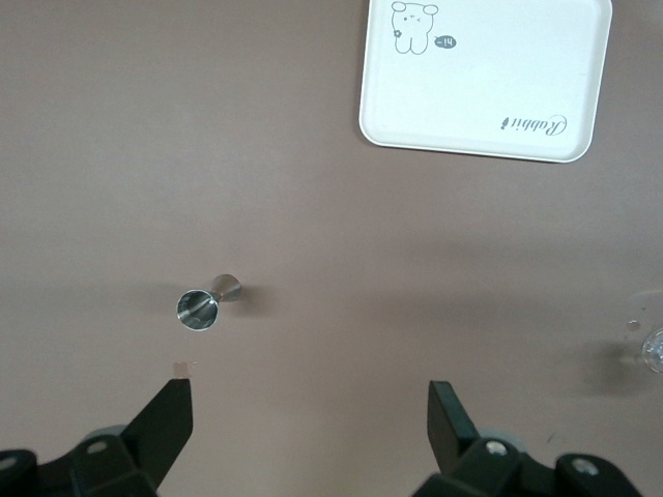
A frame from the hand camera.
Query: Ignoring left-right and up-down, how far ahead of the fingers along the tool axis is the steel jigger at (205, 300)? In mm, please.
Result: 311 millimeters.
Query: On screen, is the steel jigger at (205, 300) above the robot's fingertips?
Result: Yes.
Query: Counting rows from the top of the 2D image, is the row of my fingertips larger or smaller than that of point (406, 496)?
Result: Smaller.
